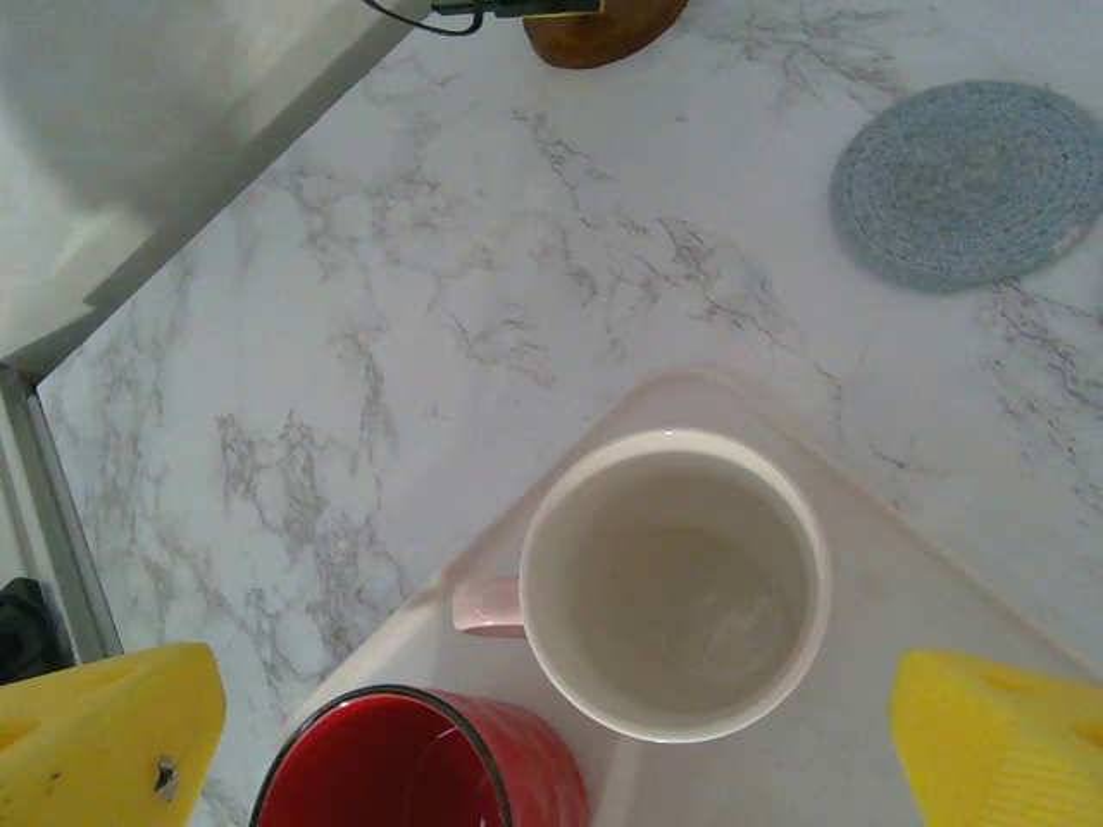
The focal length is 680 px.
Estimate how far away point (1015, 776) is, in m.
0.069
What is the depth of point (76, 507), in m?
0.426
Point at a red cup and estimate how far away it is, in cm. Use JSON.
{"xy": [388, 757], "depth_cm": 25.4}
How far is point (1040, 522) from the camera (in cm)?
23.9
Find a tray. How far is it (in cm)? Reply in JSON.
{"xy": [814, 762], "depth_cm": 23.3}
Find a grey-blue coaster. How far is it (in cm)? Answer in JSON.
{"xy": [971, 181], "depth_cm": 29.0}
